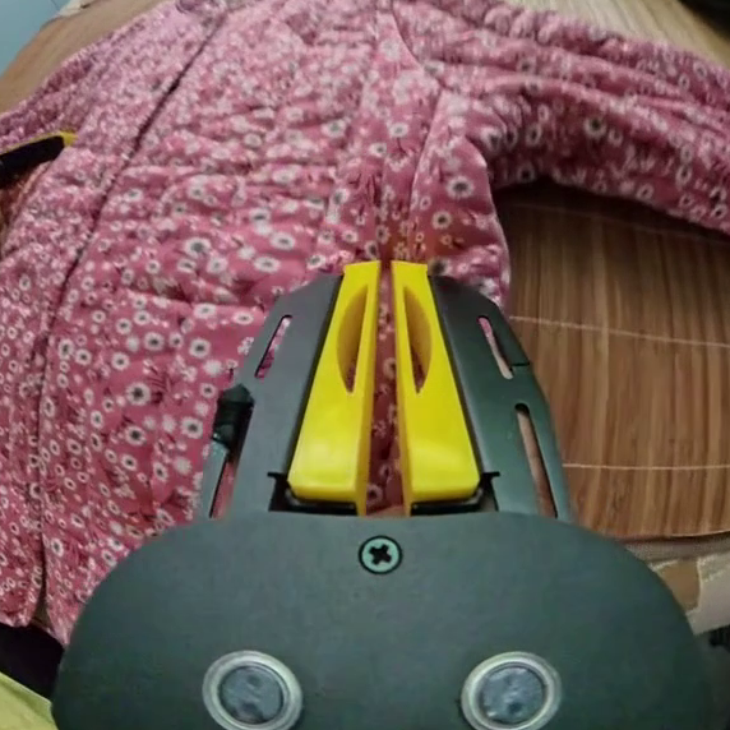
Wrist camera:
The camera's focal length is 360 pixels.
Pixel (675, 258) sits 16cm from the camera.
The scene depth at pixel (366, 599) is 5cm.
The photo places pixel (700, 286) at a depth of 15cm.
From where the picture was taken, pixel (655, 143) is about 12cm away.
In this image, the depth of pixel (680, 278) is roughly 15cm.
